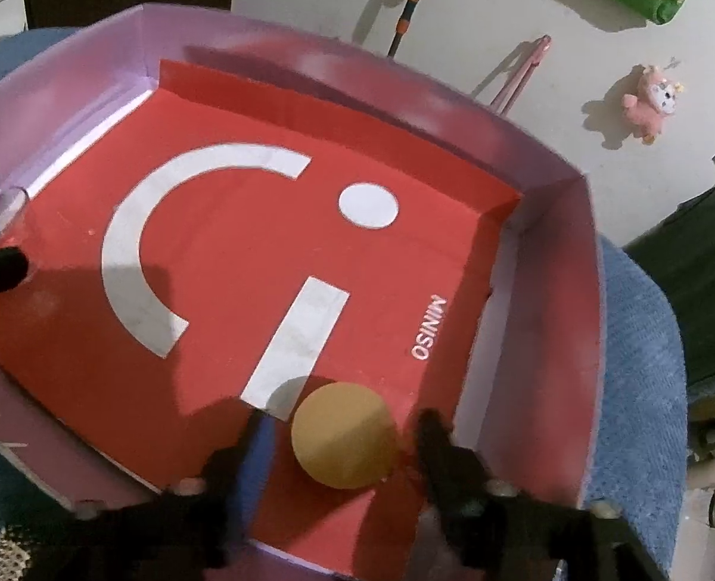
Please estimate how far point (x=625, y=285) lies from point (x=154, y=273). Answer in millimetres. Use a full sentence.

The distance of point (x=625, y=285) from point (x=154, y=273) is about 337 millimetres.

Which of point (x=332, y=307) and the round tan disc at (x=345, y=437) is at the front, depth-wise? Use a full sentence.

Looking at point (x=332, y=307) and the round tan disc at (x=345, y=437), the camera sits closer to the round tan disc at (x=345, y=437).

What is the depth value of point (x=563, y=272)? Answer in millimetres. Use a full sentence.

In camera coordinates, point (x=563, y=272) has a depth of 150 millimetres.

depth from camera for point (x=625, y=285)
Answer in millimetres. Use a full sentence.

Measured from the camera, point (x=625, y=285) is 252 millimetres away.

